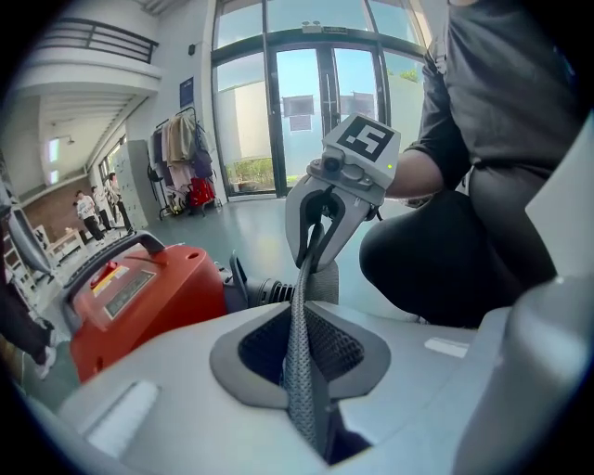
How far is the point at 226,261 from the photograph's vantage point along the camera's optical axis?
2.789ft

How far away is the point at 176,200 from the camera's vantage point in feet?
4.63

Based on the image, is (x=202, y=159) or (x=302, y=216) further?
(x=202, y=159)

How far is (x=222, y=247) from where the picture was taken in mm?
979

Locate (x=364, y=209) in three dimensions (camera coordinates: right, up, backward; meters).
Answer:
(0.079, 0.029, -0.152)

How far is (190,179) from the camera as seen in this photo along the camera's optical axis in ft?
4.67

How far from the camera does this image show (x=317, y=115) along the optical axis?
4.613 ft

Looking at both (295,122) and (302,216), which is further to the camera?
(295,122)

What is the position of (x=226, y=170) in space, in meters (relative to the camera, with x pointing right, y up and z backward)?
(-1.039, 0.955, -1.866)

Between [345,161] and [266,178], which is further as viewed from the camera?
[266,178]

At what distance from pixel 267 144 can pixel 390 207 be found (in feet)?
5.58

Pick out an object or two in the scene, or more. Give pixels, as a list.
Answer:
- people (99, 203)

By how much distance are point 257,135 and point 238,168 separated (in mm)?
534

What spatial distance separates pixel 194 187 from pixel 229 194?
1.964 feet

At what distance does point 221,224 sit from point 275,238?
660 mm

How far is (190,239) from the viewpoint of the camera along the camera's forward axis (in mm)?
1088

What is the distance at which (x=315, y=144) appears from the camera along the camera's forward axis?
1.58 metres

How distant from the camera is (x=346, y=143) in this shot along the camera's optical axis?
5.60 inches
